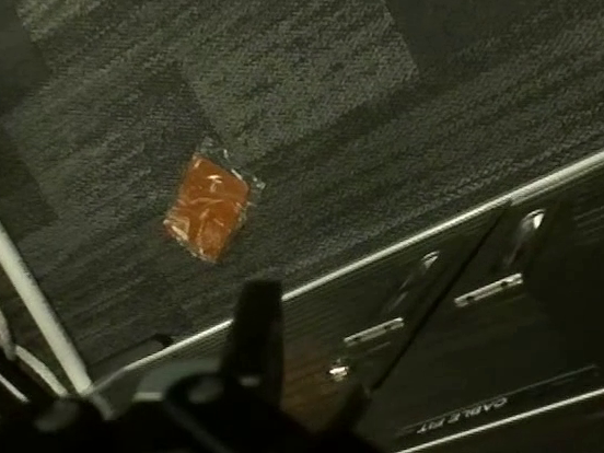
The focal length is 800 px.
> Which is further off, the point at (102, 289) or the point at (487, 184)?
the point at (102, 289)
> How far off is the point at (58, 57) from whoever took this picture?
1.27 m
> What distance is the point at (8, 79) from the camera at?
1.31 m
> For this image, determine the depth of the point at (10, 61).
1.30 m
